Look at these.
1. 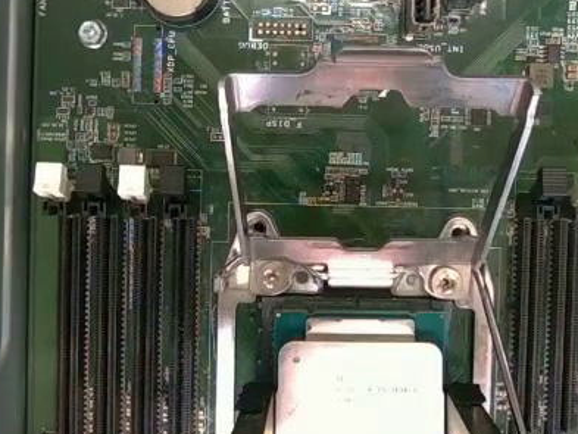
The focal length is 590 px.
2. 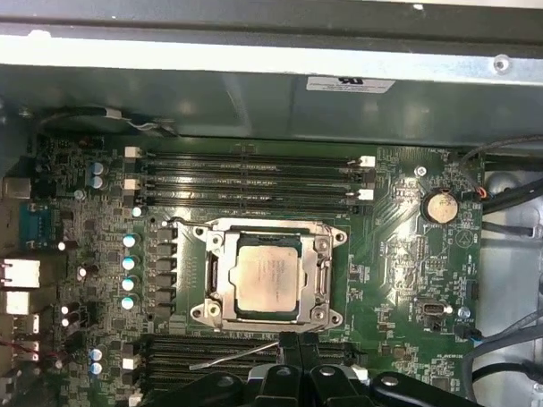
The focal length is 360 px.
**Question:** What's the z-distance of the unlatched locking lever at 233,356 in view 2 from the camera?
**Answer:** 237 millimetres

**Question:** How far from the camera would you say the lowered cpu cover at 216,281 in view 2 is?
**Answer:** 234 millimetres

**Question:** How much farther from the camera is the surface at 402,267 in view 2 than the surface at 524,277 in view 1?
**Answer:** 81 millimetres

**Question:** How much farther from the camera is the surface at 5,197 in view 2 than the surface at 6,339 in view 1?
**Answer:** 55 millimetres

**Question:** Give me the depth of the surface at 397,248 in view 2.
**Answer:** 237 millimetres

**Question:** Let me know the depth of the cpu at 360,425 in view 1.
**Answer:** 155 millimetres

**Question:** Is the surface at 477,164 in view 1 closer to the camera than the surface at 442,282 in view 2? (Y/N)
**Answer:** Y

